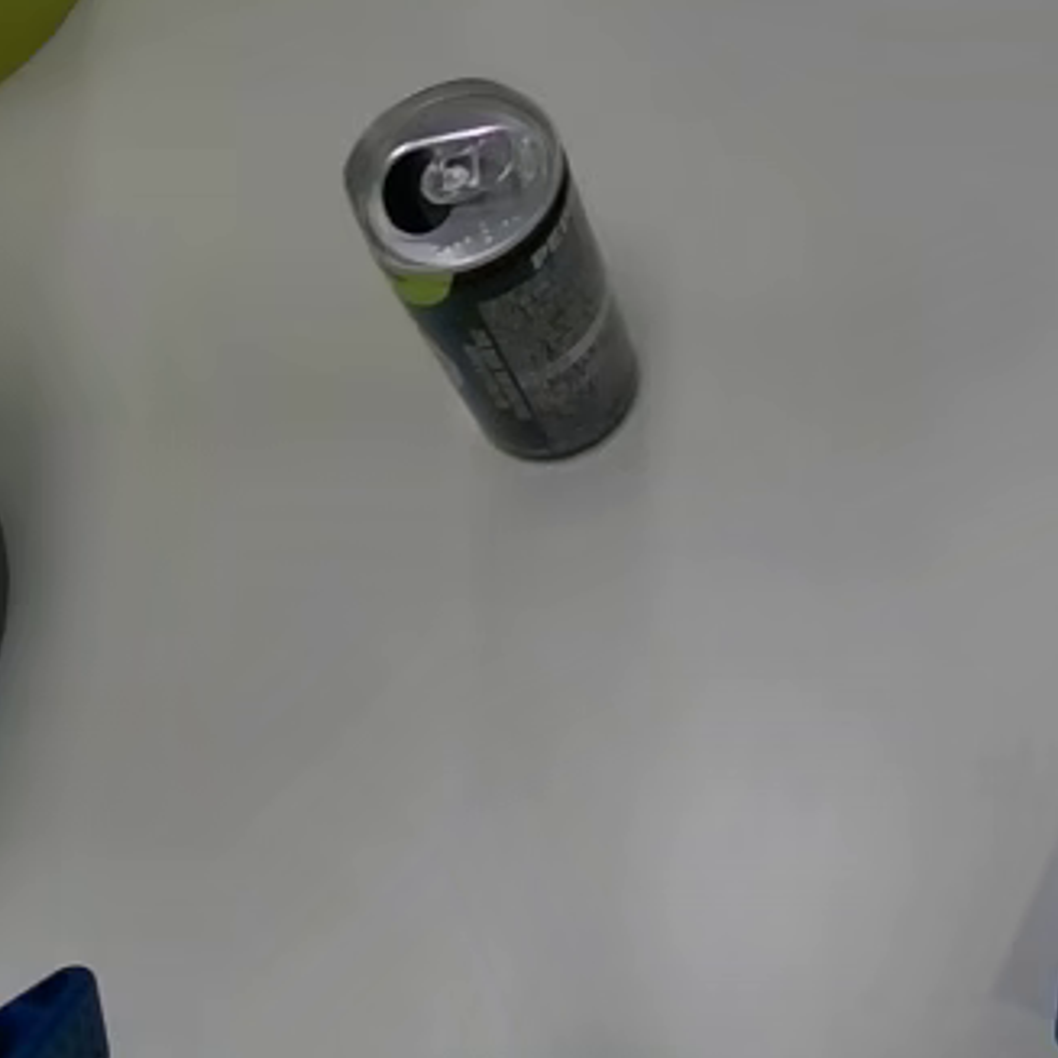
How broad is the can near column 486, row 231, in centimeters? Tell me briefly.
Side to side, the width of the can near column 486, row 231 is about 4.7 centimeters.
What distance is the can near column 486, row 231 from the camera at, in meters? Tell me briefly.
In camera coordinates, the can near column 486, row 231 has a depth of 0.288 meters.
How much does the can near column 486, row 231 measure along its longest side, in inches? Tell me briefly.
The estimate for the length of the can near column 486, row 231 is 4.3 inches.
